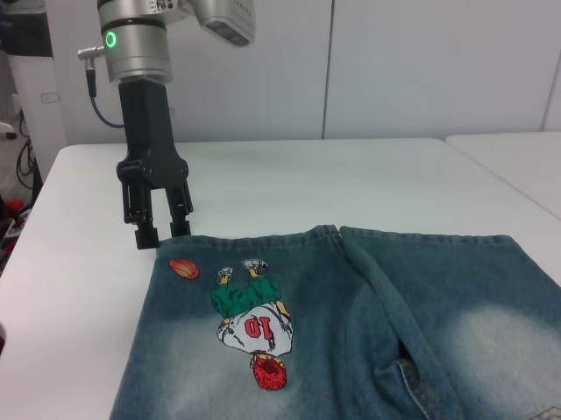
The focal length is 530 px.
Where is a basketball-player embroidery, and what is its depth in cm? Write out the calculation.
Pixel: (256, 327)
Edges: (221, 340), (289, 314)
Apparent size = √((289 - 221)² + (340 - 314)²) = 73 px
True size ≈ 6.2 cm
Distance = focal length × true size / apparent size = 530 × 6.2 / 73 = 45.0 cm
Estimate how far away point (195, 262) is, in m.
0.51
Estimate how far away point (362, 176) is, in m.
0.72
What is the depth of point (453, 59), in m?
0.83
